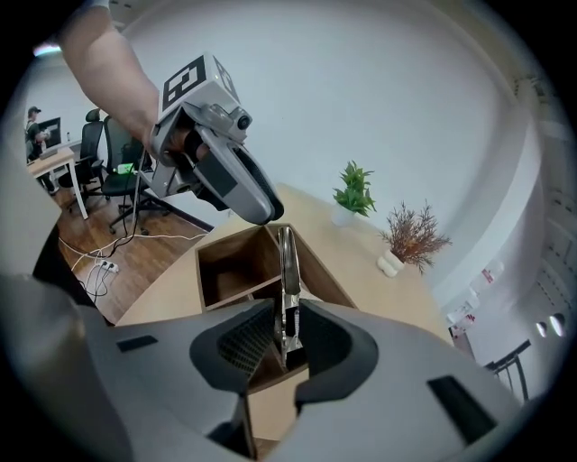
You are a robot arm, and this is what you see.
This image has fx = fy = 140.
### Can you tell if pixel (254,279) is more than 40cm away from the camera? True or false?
false

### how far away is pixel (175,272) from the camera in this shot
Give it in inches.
roughly 8.2in

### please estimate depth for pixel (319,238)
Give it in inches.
roughly 19.3in

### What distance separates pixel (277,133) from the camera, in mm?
roughly 747mm

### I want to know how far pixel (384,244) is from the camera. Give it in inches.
roughly 25.7in

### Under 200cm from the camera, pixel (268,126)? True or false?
true

